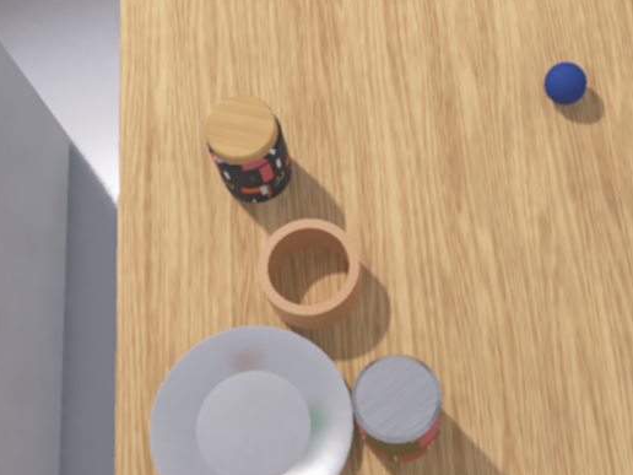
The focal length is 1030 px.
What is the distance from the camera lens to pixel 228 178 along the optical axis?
97.9cm

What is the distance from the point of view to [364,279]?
3.236ft

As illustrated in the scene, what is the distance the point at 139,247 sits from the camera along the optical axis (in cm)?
102.2

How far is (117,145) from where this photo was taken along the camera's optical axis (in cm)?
184.5

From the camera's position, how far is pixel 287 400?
0.947 meters

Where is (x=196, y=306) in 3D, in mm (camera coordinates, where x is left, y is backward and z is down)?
(115, -994, 66)

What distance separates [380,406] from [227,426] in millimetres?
180

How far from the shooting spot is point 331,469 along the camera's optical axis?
35.80 inches

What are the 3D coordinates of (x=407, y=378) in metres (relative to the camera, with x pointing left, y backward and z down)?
(-0.075, -0.836, 0.115)

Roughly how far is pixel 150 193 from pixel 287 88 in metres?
0.177

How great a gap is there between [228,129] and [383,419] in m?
0.302

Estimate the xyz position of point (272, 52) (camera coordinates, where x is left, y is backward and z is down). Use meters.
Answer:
(0.046, -1.087, -0.195)

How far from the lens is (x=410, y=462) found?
3.017 feet

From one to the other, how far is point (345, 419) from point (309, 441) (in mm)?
39

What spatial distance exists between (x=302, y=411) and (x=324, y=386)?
0.031 m

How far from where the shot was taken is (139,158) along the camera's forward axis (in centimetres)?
105.8

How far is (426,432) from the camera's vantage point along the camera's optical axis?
2.703 feet
